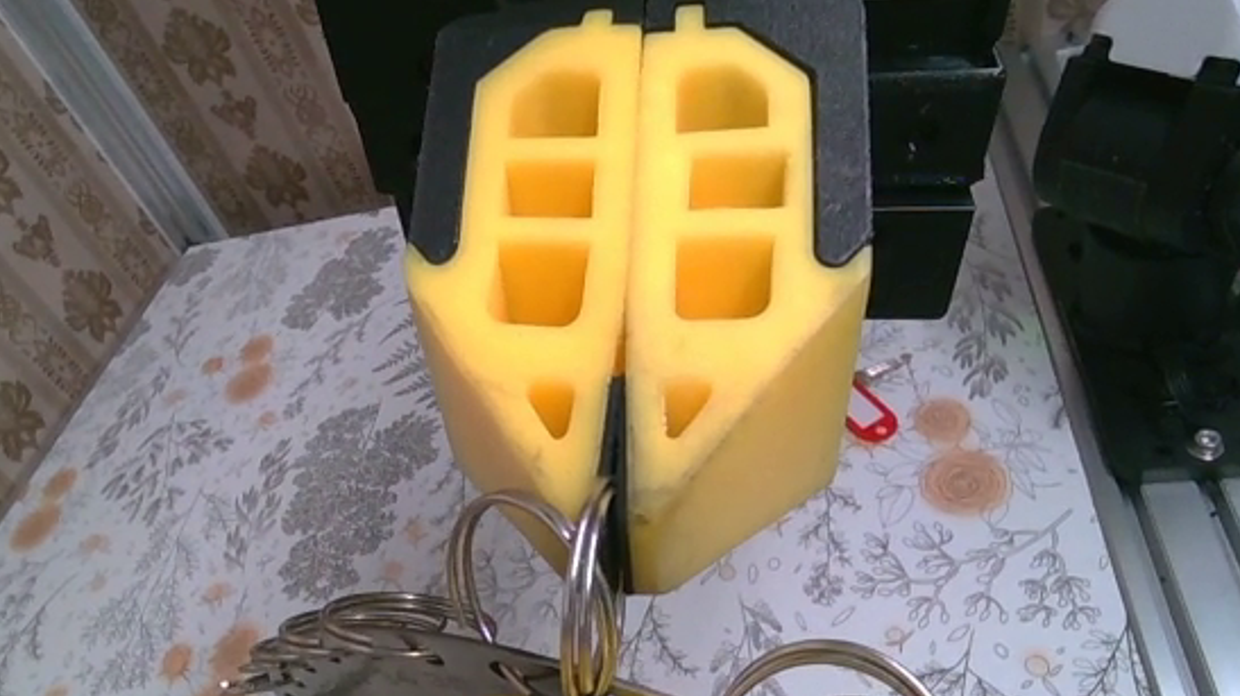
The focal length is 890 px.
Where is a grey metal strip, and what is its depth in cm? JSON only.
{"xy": [164, 191], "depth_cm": 87.5}
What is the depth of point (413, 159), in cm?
15.0
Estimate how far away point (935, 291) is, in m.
0.152
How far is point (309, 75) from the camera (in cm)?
77.5
